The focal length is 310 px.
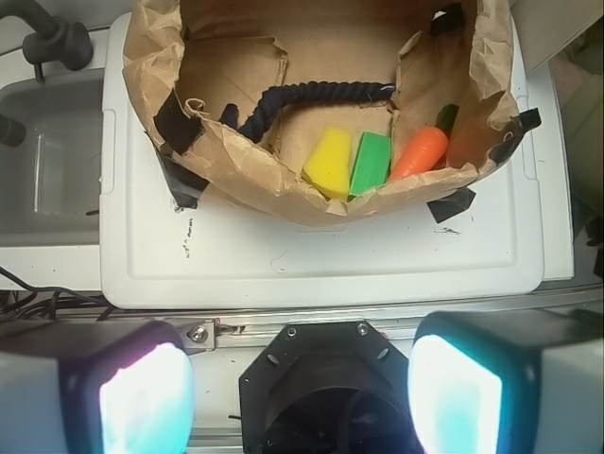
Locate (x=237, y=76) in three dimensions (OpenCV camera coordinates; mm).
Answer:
(-46, -145, 287)

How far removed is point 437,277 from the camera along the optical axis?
0.28m

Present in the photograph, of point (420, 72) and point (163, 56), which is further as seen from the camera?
point (420, 72)

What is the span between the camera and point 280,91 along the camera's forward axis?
246 millimetres

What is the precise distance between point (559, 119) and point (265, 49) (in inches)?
11.90

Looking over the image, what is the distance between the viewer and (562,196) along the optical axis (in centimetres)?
28.3

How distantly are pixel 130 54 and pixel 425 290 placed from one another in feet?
0.97

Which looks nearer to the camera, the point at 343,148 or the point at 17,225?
the point at 343,148

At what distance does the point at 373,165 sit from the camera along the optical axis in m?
0.27

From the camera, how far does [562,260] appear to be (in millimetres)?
279

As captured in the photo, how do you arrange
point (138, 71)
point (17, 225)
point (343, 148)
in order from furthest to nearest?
point (17, 225) > point (343, 148) > point (138, 71)

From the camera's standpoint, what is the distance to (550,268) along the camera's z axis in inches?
10.97

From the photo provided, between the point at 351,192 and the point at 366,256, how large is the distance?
6.0 cm

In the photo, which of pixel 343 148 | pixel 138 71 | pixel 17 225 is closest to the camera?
pixel 138 71

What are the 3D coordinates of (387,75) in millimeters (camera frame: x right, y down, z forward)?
(95, -148, 289)

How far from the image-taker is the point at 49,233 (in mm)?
306

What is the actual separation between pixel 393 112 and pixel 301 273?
0.560 feet

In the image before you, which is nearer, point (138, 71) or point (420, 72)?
point (138, 71)

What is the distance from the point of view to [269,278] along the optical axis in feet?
0.92

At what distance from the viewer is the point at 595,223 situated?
0.28 m

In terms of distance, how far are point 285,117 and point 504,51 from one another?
0.17m

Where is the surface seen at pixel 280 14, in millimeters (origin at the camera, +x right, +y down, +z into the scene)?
(-7, -202, 280)

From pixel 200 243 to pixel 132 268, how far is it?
68 mm
